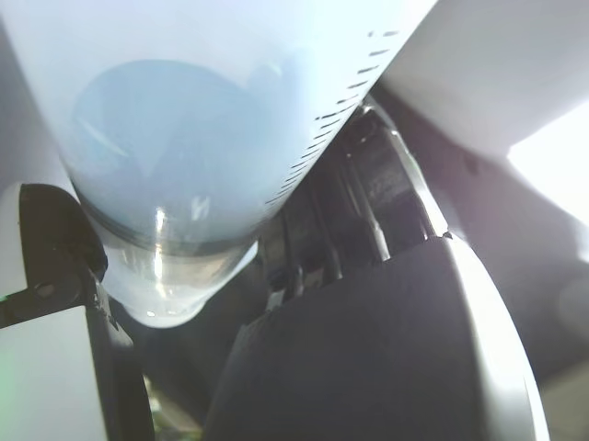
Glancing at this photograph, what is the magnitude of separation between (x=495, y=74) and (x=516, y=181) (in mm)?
207

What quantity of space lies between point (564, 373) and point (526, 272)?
423mm

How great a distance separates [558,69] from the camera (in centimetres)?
40.1

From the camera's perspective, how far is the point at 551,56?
0.394m

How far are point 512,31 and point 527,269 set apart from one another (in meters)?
0.515

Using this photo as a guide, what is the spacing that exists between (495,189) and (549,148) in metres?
0.119

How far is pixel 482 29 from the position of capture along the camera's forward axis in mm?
410

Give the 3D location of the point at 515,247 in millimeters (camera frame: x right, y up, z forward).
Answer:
(442, -29, 666)

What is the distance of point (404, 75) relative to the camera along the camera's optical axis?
1.678 feet

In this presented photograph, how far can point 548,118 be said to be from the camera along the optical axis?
45.5 cm

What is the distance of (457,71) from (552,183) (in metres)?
0.265

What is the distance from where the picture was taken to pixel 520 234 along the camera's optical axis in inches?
25.12

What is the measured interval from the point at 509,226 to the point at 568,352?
1.607ft

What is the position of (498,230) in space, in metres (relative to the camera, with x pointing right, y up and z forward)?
(0.397, 0.009, 0.655)

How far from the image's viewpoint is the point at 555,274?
26.25 inches

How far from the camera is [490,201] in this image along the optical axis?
0.612 m

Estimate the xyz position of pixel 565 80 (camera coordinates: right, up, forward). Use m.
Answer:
(0.344, 0.212, 0.407)

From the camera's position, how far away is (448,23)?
0.425 metres
